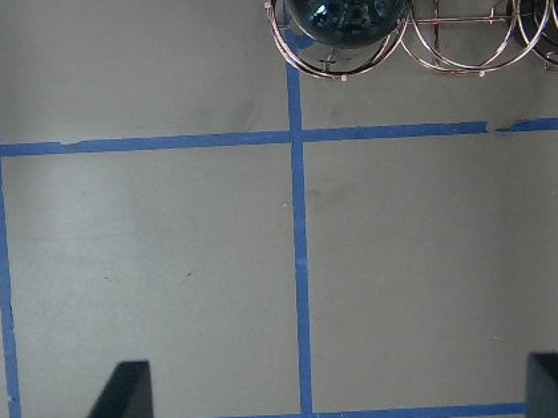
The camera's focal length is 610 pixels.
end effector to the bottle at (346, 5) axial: 16cm
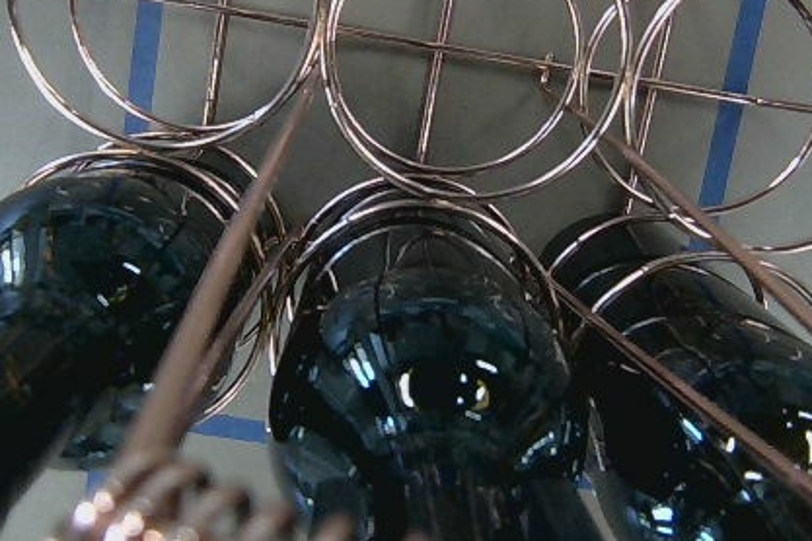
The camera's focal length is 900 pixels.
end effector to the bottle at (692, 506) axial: 5cm
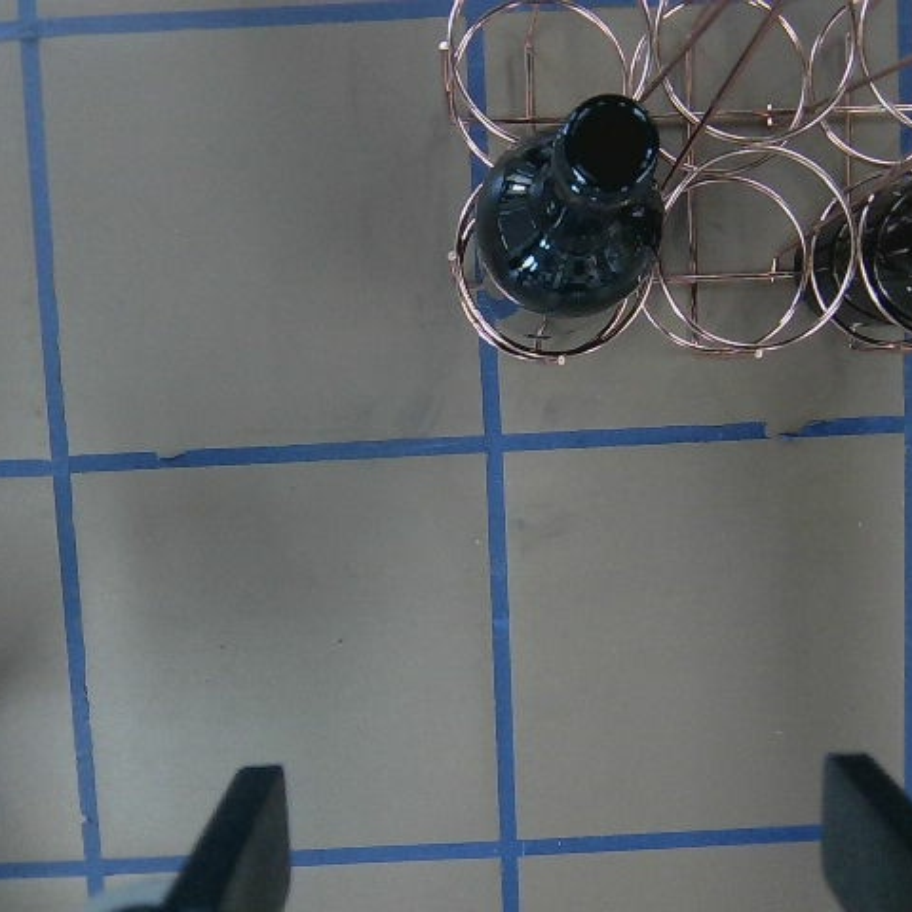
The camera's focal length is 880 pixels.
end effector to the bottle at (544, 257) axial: 17cm
